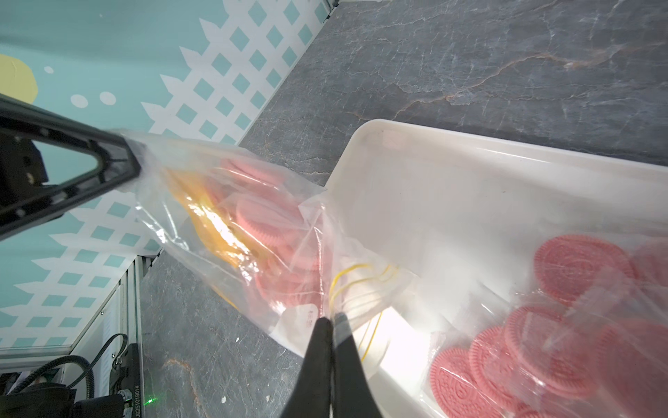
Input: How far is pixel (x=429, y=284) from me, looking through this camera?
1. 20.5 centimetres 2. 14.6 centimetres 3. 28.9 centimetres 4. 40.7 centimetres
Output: 1
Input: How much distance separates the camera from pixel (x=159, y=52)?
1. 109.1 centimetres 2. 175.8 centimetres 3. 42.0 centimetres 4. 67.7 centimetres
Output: 3
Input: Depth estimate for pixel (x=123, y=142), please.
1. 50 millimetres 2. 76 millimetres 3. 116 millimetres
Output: 3
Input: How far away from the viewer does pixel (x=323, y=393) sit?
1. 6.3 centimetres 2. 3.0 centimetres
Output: 1
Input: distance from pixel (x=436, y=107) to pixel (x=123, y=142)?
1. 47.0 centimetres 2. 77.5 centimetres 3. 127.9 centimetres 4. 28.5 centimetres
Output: 4
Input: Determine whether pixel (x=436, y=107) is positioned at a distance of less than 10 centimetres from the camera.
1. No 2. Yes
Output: 1
